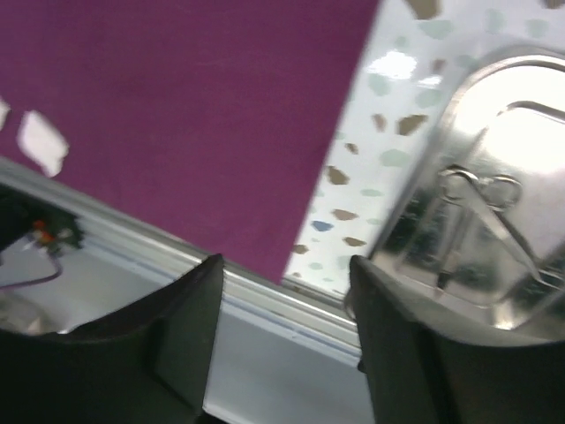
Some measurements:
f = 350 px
Distance of the steel tray @ <403, 231> from the lens in inches?
=> 11.1 inches
Distance of pixel <337, 87> from the lens in inches?
=> 8.9 inches
Distance of pixel <199, 71> from the lens in inches?
=> 10.0 inches
Distance of pixel <191, 351> from the lens in inches?
=> 3.7 inches
